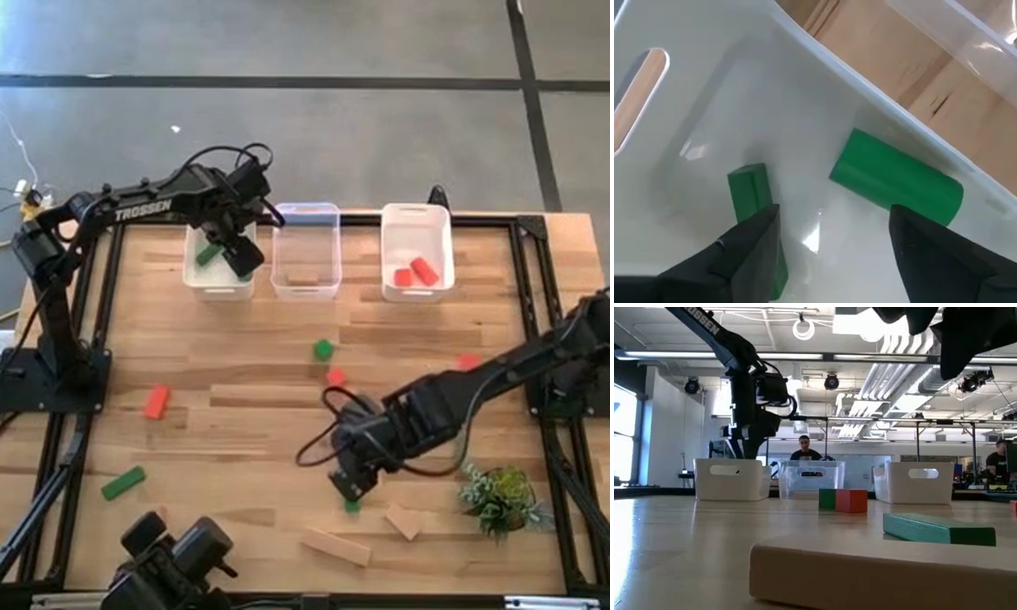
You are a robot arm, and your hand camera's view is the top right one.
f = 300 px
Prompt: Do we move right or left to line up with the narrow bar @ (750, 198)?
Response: left

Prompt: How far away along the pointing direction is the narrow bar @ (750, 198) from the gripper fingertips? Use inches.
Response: approx. 2 inches

